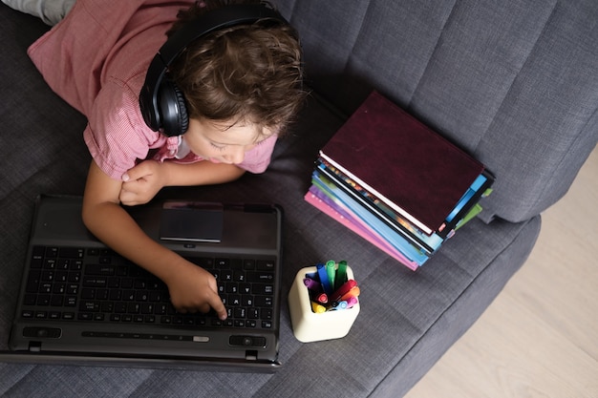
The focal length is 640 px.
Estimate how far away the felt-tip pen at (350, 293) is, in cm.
93.5
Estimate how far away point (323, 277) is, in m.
0.97
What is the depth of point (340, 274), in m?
0.96
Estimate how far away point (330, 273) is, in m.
0.96
